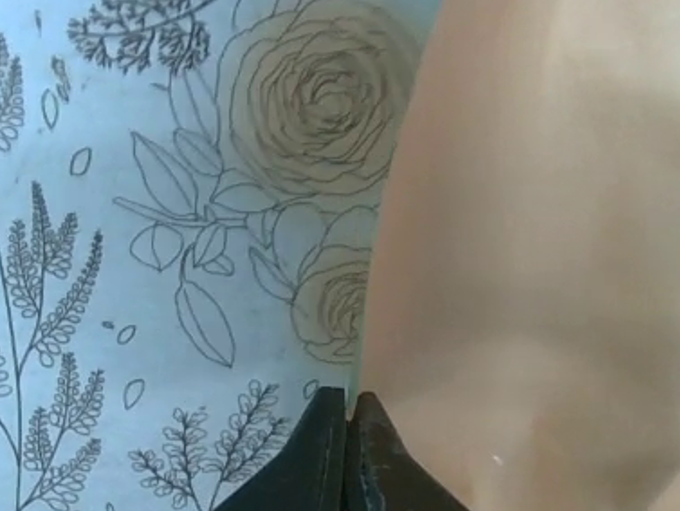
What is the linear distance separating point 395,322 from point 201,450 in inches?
1.97

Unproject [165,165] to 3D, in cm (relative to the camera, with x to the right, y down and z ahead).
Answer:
(-3.2, -1.6, 14.4)

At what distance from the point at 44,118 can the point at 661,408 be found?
15.4 cm

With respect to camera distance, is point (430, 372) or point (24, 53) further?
point (430, 372)

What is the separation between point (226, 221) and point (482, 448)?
0.082 meters

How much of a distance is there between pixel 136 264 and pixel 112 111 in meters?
0.029

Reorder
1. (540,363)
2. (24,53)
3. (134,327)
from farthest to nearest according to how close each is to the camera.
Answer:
(540,363) > (134,327) > (24,53)

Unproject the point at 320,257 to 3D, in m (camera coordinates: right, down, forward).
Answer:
(-0.004, 0.001, 0.157)

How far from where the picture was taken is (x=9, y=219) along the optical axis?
141mm

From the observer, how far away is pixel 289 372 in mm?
164

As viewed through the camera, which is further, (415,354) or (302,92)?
(415,354)

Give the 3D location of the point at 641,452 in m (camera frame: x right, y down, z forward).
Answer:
(0.076, 0.050, 0.193)

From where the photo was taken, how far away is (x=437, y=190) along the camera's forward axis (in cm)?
15.8

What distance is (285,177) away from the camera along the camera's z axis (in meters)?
0.151

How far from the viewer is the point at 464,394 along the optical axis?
0.175 m

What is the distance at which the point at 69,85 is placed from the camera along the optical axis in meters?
0.136

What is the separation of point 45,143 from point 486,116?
0.082 metres

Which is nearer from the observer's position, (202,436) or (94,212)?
(94,212)

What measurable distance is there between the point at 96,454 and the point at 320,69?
3.54 inches

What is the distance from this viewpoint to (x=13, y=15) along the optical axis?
0.131 meters

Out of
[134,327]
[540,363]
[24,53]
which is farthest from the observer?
[540,363]

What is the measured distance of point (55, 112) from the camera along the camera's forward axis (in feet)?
0.449

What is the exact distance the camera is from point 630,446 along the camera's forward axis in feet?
0.628
